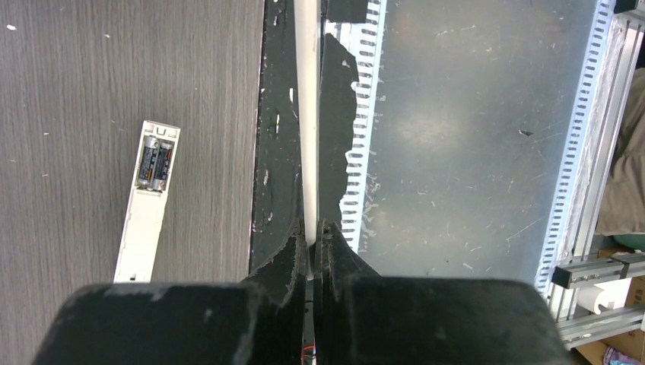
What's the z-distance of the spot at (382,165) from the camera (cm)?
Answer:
38.8 cm
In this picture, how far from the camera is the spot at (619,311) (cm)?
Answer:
60.6 cm
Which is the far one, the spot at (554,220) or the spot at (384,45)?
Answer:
the spot at (554,220)
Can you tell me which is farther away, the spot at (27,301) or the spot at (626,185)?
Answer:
the spot at (626,185)
